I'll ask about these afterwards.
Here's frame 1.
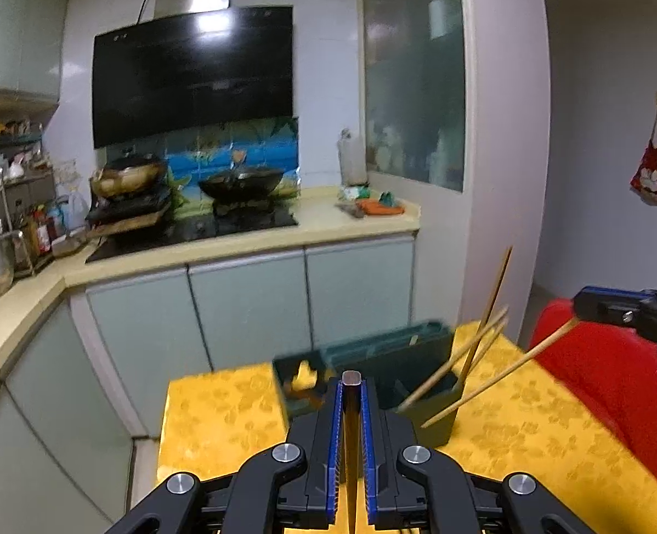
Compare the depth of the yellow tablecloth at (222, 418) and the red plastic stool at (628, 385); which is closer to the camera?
the yellow tablecloth
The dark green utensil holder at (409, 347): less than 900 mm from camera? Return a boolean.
true
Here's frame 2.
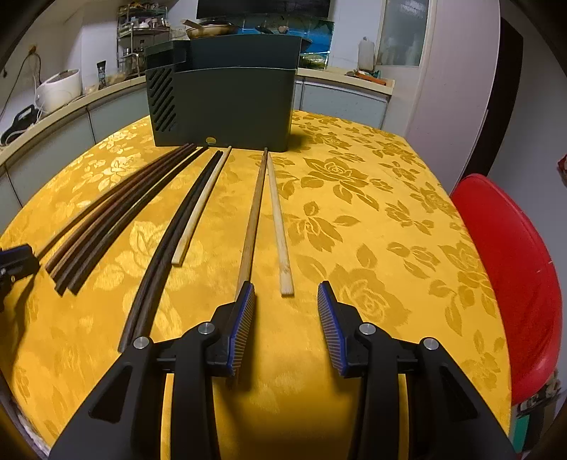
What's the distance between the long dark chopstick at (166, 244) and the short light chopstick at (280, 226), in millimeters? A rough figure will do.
88 mm
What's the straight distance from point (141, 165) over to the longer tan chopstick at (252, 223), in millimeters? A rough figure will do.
194 mm
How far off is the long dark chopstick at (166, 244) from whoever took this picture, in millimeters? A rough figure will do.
145 mm
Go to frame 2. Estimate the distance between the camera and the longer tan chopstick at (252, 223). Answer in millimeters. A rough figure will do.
173 mm
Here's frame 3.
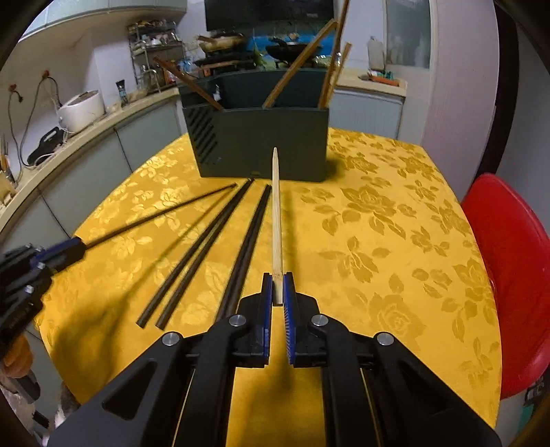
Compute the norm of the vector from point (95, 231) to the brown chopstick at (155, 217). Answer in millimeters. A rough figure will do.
132 mm
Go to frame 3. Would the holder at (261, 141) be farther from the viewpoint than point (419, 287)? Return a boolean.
true
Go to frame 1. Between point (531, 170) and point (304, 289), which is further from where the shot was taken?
point (304, 289)
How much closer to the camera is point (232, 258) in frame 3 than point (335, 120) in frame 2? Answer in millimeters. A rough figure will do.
218 mm
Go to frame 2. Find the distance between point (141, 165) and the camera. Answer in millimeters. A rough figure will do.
235 mm
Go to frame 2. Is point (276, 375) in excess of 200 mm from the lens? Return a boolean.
false
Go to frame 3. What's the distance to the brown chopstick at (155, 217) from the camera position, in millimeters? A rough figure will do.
275 mm
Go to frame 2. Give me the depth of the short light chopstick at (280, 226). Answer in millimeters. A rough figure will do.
168 mm
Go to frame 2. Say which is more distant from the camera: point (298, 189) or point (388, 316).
point (298, 189)
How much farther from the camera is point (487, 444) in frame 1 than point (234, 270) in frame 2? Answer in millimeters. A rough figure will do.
239 mm
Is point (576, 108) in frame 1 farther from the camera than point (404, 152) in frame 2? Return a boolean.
true
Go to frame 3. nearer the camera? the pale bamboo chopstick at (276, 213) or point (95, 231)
the pale bamboo chopstick at (276, 213)
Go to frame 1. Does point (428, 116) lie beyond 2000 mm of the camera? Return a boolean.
false
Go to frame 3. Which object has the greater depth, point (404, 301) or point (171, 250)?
point (171, 250)
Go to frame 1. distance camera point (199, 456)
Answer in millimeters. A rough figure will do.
389 mm
